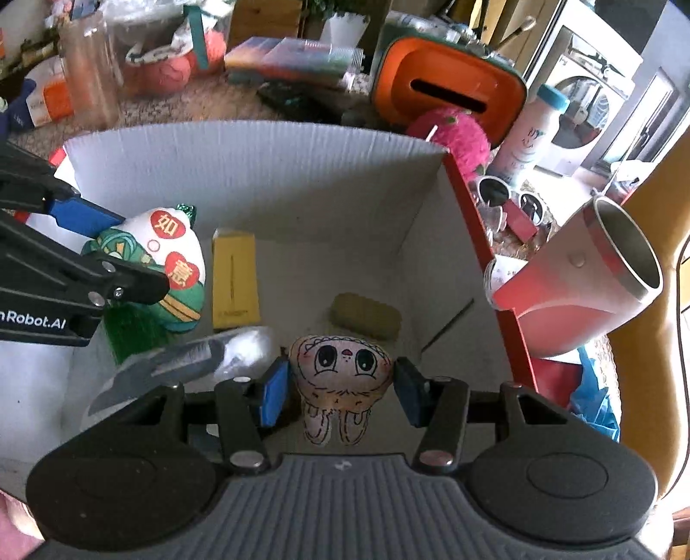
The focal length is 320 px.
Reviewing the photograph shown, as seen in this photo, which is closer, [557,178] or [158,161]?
[158,161]

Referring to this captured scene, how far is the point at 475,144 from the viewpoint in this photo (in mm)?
303

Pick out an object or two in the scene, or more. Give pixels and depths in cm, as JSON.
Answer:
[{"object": "washing machine", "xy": [581, 104], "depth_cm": 114.5}]

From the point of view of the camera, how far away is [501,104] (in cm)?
31.8

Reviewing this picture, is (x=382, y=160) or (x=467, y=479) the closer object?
(x=467, y=479)

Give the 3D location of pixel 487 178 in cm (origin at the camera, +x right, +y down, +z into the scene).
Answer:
(17.5, -12.8, 34.2)

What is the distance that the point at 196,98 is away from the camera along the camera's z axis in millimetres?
377

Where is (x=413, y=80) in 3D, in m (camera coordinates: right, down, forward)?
(0.086, -0.243, 0.319)

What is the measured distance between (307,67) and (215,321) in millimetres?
394

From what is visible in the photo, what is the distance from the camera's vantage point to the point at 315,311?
9.34 inches

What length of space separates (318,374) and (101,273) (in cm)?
9.8

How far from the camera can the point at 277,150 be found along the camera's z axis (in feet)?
0.63

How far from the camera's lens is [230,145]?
18.5 centimetres

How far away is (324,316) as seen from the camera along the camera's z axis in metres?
0.24

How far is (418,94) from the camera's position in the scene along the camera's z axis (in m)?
0.33

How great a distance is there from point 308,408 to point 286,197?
0.503ft

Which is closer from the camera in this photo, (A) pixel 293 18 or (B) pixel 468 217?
(B) pixel 468 217

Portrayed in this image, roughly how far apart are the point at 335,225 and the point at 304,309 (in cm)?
7.2
